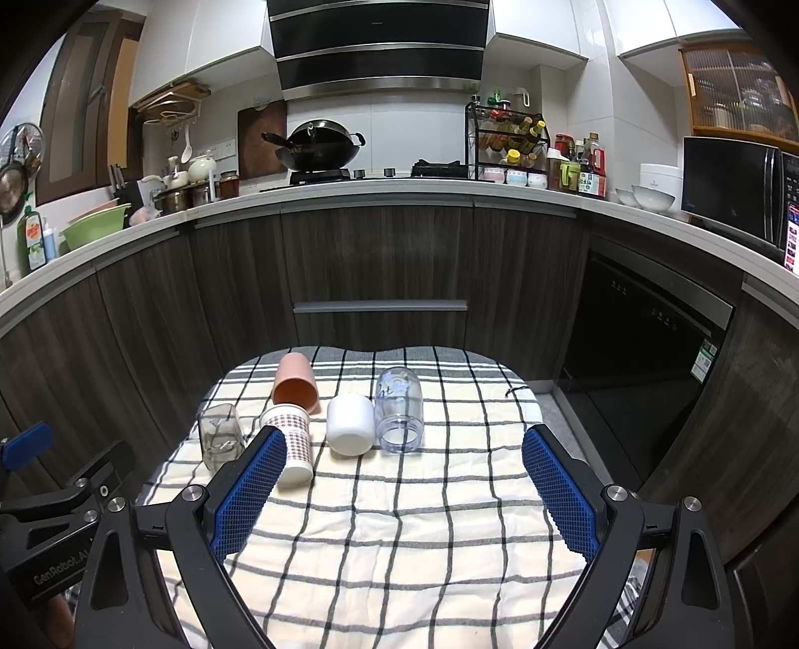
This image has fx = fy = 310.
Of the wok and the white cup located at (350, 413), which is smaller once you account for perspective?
white cup
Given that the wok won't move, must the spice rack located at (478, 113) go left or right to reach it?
left
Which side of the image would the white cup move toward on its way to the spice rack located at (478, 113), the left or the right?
right
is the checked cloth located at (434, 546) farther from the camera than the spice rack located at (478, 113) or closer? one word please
closer
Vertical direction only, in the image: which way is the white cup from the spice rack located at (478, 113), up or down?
down
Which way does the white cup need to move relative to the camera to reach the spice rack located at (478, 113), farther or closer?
farther
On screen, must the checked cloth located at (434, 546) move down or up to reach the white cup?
up
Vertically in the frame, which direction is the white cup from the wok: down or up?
down
